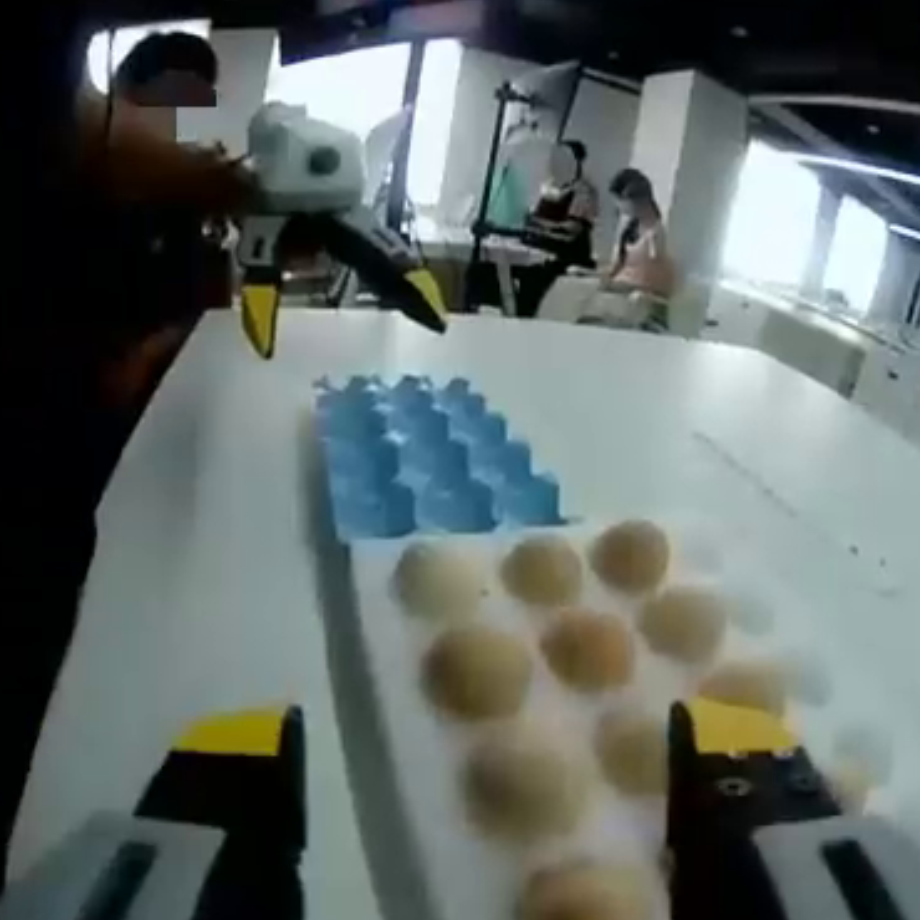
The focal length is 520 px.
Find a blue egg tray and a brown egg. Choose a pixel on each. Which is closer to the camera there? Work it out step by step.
Blue egg tray: at (421, 458), depth ≈ 33.6 cm
Brown egg: at (632, 553), depth ≈ 25.3 cm
Depths: 25.3 < 33.6
Answer: brown egg
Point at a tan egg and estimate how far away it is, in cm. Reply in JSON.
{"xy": [476, 665], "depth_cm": 18.4}
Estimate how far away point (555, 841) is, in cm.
13.2
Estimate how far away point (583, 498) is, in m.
0.38
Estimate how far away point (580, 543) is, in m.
0.28
